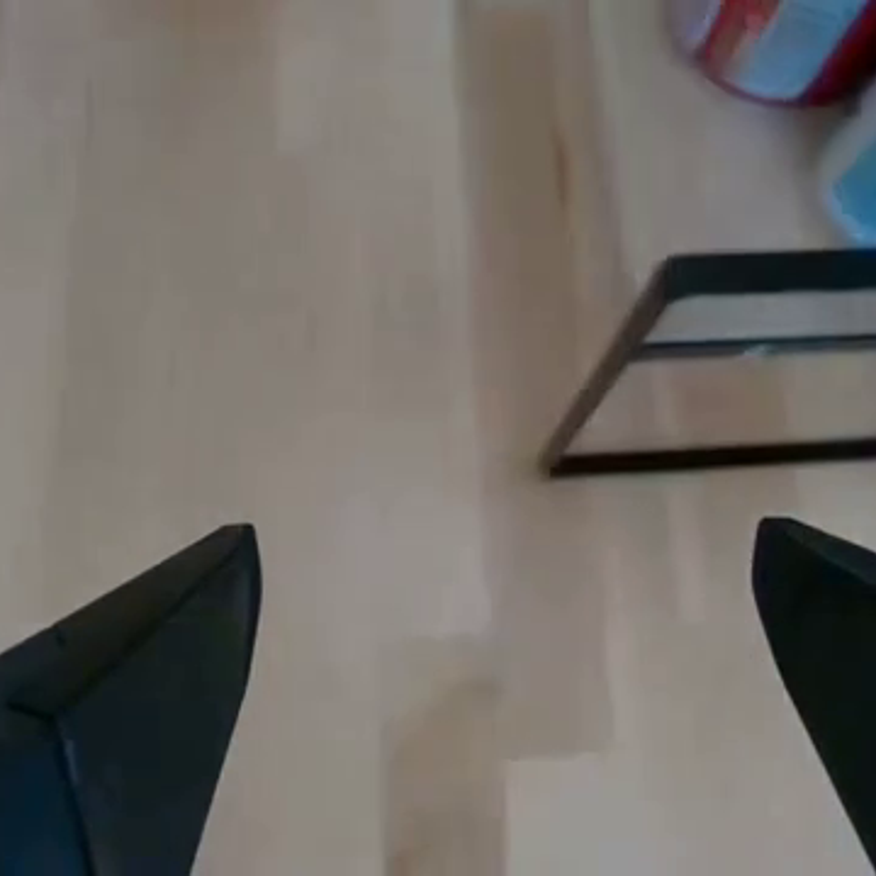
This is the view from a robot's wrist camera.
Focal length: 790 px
How far in front of the tool tip does the red can near (787, 49) sit along the approach axis, ignoring sideways offset? Measure in cm. Round it.
13 centimeters
left/right distance from the fingertips to the red can near (787, 49)
Measure in cm. Round it.
8 centimeters to the right
In the wrist-mounted camera's picture, how far above or below the tool's aim does the red can near (787, 49) appear? Measure in cm. Round it.
8 centimeters up
